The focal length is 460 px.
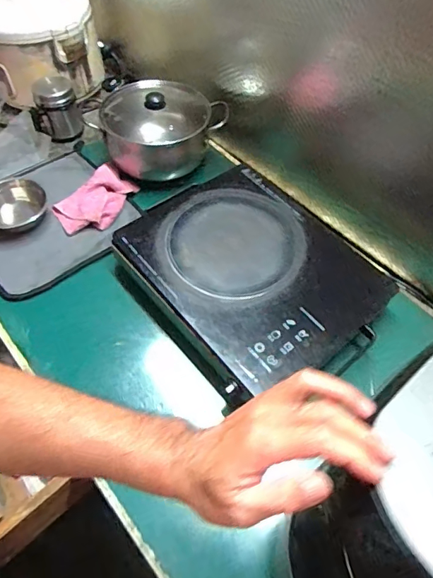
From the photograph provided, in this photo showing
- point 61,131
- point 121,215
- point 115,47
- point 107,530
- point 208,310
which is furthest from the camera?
point 107,530

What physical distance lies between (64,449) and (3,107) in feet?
3.224

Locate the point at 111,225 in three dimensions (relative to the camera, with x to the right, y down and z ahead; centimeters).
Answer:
(-20.2, -12.8, 88.8)

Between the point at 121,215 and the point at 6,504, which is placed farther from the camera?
the point at 121,215

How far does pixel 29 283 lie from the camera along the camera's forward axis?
2.704ft

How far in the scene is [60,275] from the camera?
0.826 meters

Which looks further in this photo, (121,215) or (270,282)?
(121,215)

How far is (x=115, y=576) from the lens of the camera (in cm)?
132.1

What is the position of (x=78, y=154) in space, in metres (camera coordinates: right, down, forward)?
(-0.304, -0.302, 1.005)

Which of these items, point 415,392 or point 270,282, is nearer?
point 415,392

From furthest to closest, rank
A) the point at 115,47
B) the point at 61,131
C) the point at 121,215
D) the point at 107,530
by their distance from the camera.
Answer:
the point at 107,530
the point at 115,47
the point at 61,131
the point at 121,215

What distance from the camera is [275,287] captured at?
0.734 m

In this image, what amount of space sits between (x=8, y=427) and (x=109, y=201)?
0.609m

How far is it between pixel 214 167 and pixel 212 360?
482mm

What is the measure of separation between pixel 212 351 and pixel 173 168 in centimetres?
43.4

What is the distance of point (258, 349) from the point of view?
0.680 metres

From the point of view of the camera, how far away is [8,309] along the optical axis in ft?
2.679

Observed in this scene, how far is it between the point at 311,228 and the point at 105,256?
14.91 inches

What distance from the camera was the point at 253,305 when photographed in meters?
0.716

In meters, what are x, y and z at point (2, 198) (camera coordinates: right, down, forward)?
(-0.414, -0.180, 0.899)

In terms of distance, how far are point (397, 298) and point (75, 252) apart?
0.600 metres

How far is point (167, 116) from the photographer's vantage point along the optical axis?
0.982 metres

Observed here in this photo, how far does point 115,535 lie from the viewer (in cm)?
135.6
